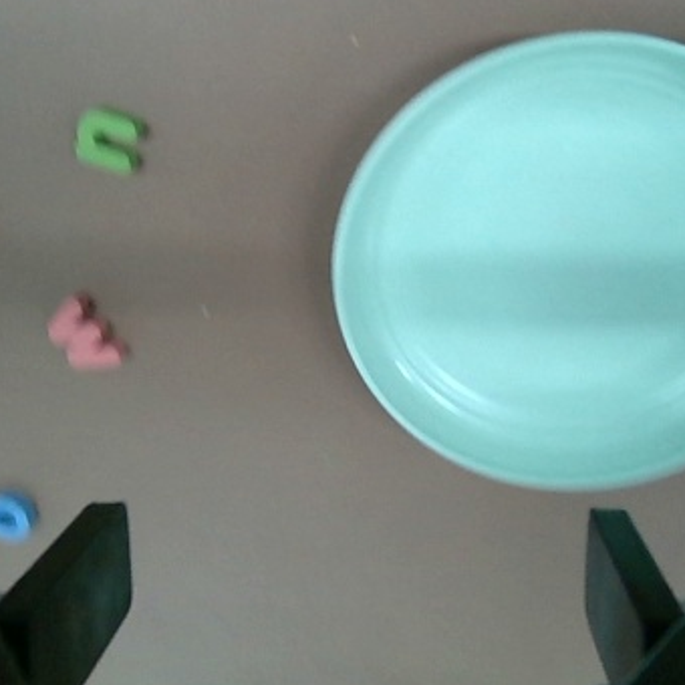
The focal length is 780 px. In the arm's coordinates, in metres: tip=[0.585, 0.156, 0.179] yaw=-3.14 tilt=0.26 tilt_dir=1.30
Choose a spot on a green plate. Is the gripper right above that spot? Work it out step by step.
Green plate: pixel (587, 264)
Going straight down, the gripper lands at: (415, 236)
Error right in the picture ≈ 0.073 m
Error up in the picture ≈ -0.012 m
Picture right, in the arm's axes = (cos(yaw), sin(yaw)) = (cos(-3.14), sin(-3.14)) = (-1.000, -0.002)
Picture up, in the arm's axes = (-sin(yaw), cos(yaw)) = (0.002, -1.000)
Move = error right × picture right + error up × picture up = 0.073 × (-1.000, -0.002) + (-0.012) × (0.002, -1.000) = (-0.073, 0.012) m
Target = tip + move = (0.585, 0.156) + (-0.073, 0.012) = (0.512, 0.168) m
Length of the move = √((-0.073)² + 0.012²) = 0.074 m
Lined up (within 0.02 m)? 0.074 ≥ 0.02, so no
